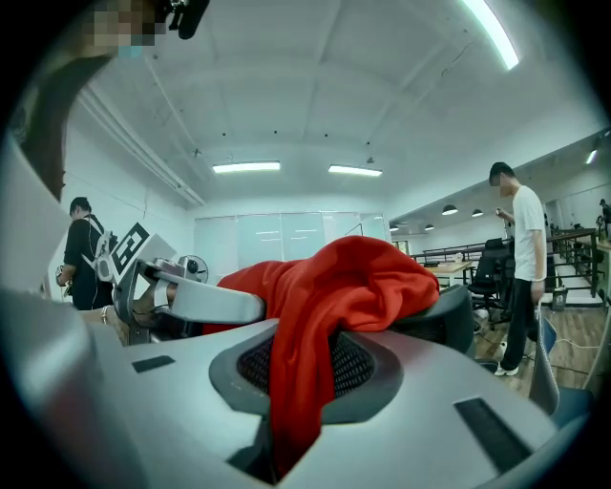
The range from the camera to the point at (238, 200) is 3.57 m.
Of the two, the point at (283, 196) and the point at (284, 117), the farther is the point at (283, 196).
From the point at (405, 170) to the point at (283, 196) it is 3.64 m.
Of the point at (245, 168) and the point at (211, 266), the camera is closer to the point at (245, 168).
